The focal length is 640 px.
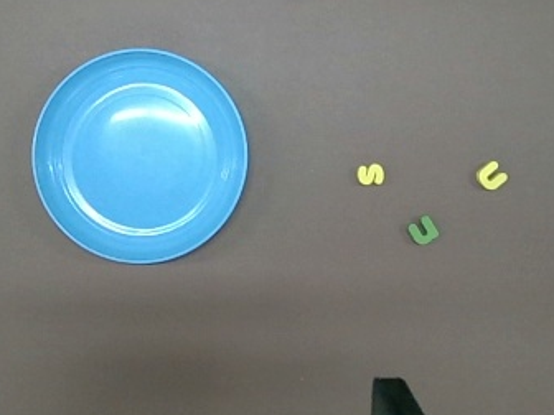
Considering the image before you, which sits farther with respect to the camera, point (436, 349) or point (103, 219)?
point (436, 349)

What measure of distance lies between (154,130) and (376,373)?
316 millimetres

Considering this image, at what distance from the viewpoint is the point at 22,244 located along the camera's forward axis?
0.596 m

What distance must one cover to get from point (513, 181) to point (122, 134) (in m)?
0.379

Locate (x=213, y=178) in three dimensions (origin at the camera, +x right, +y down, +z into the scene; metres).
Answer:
(-0.060, -0.028, 0.599)

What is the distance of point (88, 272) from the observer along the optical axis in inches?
23.79

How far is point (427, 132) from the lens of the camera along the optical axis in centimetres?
62.5

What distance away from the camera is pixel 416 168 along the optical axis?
2.057 ft

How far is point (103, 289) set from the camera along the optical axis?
607 mm

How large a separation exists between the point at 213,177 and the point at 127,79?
12.2 centimetres

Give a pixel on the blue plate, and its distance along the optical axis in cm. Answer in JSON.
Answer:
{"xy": [140, 155], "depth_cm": 59.3}

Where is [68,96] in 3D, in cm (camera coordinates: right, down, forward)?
(-19.3, -10.3, 57.1)

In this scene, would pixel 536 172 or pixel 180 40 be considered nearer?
pixel 180 40

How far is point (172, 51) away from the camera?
59.4 cm

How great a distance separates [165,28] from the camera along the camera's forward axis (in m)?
0.591

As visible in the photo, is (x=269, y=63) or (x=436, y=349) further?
(x=436, y=349)

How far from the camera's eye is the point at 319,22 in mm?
605

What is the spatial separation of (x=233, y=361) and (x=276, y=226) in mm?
136
